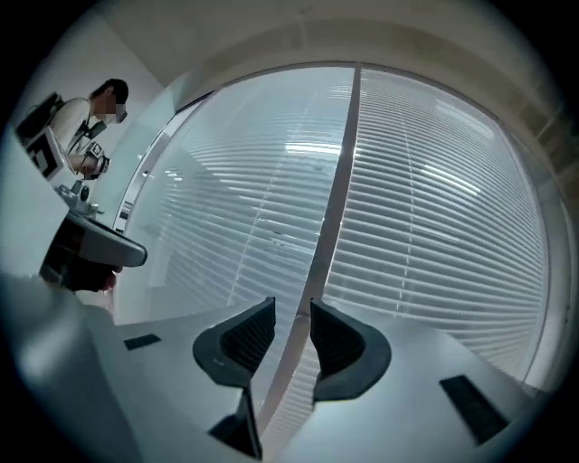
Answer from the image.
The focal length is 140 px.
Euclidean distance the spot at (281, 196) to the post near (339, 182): 14 cm
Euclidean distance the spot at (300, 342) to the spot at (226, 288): 20 cm
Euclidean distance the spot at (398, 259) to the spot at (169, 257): 62 cm
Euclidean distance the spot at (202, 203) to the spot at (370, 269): 48 cm
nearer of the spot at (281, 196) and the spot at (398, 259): the spot at (398, 259)
